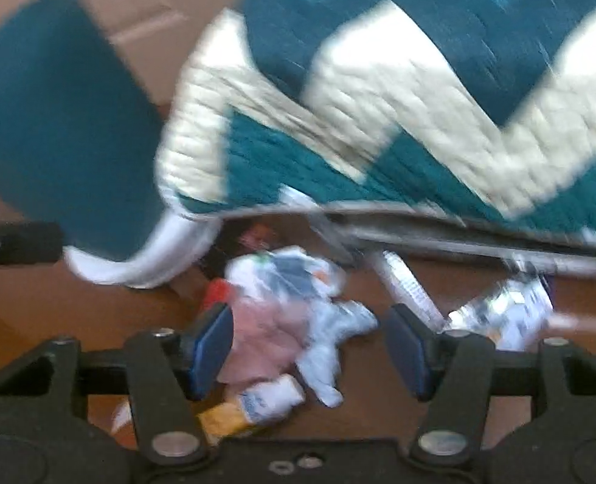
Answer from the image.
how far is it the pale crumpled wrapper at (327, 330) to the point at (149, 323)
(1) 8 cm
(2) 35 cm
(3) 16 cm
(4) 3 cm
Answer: (2)
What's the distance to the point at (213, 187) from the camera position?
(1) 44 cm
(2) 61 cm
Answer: (1)
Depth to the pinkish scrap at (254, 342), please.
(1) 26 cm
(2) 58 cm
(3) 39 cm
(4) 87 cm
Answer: (2)
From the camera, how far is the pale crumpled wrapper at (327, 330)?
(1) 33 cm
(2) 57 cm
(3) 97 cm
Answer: (2)
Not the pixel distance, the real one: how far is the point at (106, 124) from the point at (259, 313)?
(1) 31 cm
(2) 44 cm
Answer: (1)
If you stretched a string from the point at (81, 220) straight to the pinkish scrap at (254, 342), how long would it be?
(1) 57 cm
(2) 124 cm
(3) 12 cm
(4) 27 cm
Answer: (4)
